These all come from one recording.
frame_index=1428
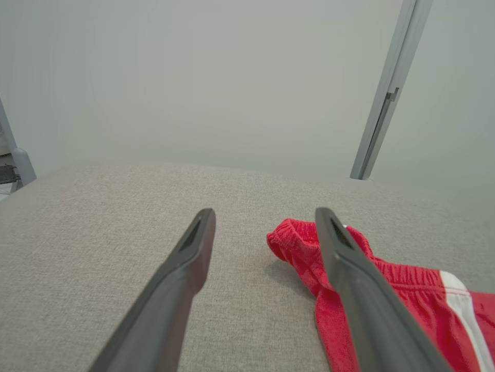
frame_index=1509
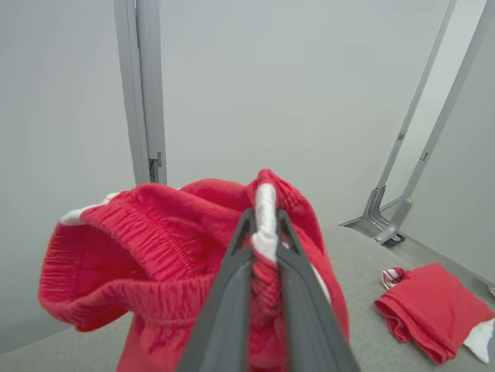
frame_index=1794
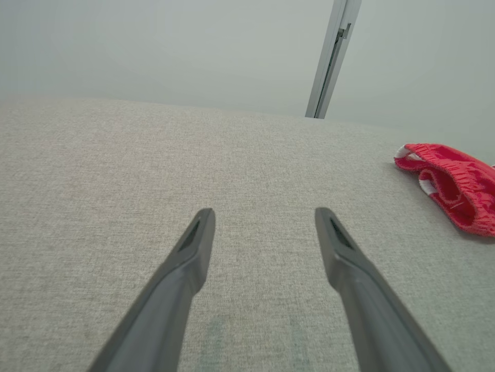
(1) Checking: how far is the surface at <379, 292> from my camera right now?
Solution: 6.1 cm
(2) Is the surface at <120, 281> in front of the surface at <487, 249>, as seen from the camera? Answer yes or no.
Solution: yes
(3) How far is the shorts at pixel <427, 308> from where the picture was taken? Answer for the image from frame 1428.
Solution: 15.2 cm
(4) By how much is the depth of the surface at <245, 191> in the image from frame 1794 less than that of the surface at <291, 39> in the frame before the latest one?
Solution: 39.5 cm
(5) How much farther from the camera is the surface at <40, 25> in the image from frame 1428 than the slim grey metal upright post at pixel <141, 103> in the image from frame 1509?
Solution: 9.8 cm
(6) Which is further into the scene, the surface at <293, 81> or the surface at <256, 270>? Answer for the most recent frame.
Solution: the surface at <293, 81>
